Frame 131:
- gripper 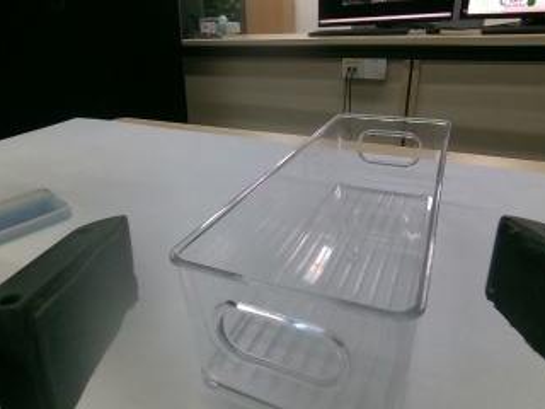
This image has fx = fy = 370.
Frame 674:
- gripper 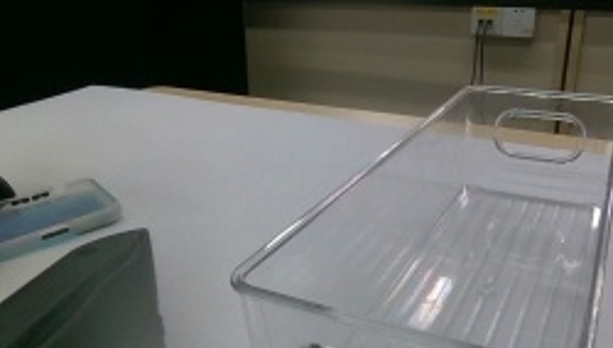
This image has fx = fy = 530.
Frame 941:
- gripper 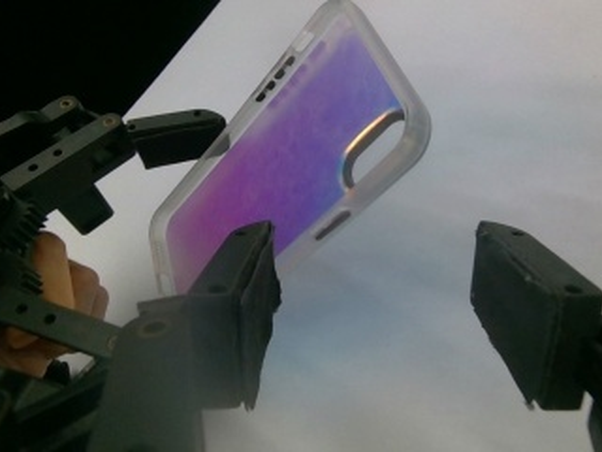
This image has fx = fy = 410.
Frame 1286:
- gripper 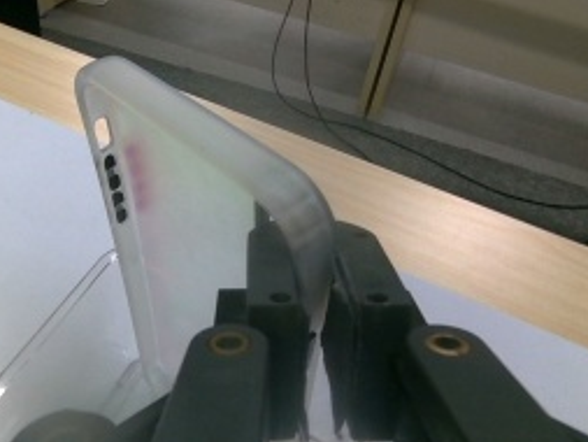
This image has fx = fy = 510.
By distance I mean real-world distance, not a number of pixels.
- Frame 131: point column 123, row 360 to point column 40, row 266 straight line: 15.5 cm
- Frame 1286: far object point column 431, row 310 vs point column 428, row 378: point column 431, row 310
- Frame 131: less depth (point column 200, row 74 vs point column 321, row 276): point column 321, row 276
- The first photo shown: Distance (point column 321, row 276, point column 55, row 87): 105.1 cm
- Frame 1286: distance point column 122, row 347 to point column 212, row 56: 160.8 cm
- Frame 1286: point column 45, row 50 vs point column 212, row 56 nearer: point column 45, row 50
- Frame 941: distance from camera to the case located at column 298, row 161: 15.1 cm
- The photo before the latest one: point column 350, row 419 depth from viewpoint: 18.7 cm
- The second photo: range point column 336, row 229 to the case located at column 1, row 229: 25.1 cm
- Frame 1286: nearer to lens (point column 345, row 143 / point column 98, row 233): point column 98, row 233
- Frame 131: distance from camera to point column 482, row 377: 17.9 cm
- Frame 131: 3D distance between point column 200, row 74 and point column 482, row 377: 175.0 cm
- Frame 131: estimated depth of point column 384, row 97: 146.0 cm
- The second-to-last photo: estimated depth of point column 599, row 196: 16.9 cm
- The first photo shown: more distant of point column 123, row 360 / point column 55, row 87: point column 55, row 87
